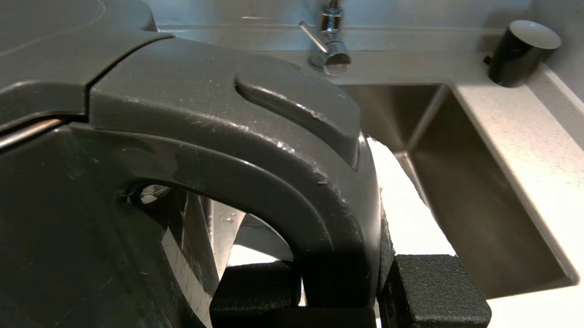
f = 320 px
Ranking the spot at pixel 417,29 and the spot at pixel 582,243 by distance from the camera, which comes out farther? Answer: The spot at pixel 417,29
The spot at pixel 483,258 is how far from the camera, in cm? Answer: Approximately 55.0cm
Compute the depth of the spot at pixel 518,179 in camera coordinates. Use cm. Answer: Approximately 47.3cm
